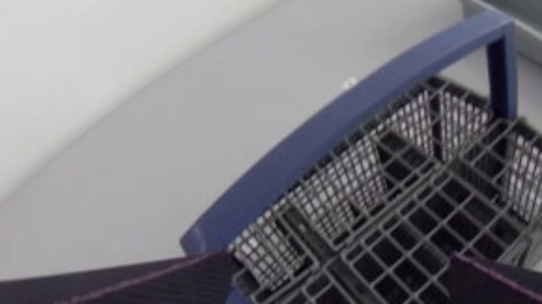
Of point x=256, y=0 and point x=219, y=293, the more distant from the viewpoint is point x=256, y=0.
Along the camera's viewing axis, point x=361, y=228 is 24.7 cm out.
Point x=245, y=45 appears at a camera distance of 65.1 cm.
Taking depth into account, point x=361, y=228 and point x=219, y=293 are 15.7 cm apart.
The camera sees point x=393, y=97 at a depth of 18.4 cm.
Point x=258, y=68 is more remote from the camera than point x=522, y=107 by 20.3 cm.
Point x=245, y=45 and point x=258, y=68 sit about 7.3 cm from each other.
